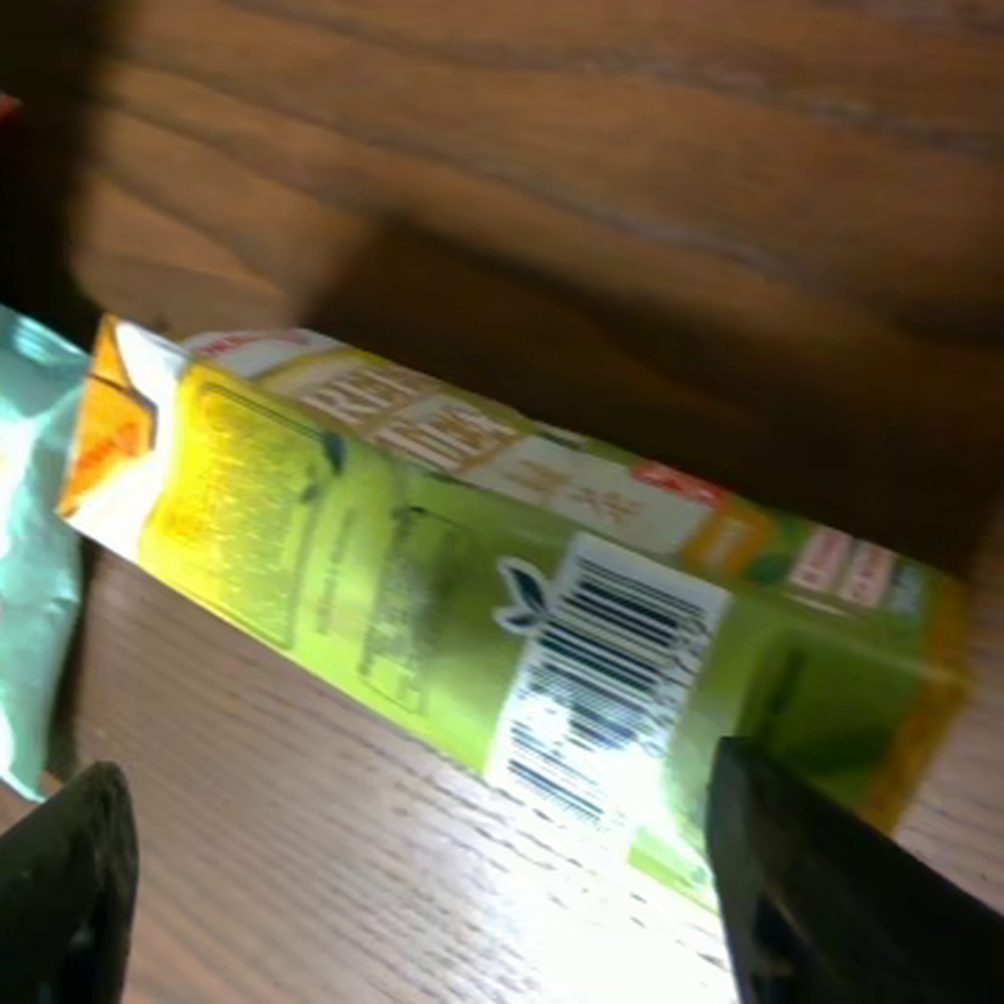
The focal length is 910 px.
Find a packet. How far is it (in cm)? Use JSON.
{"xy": [564, 609], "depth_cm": 11.0}
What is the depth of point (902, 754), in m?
0.09
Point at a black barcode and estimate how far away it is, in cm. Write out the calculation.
Pixel: (620, 640)
Edges: (553, 810), (650, 561)
Span in pixels = sqrt((650 - 553)^2 + (810 - 561)^2) = 267 px
Real span ≈ 3.3 cm
Distance = focal length * real span / span in pixels = 910 * 3.3 / 267 = 11.2 cm
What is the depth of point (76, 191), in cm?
22.8
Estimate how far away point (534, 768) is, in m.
0.11
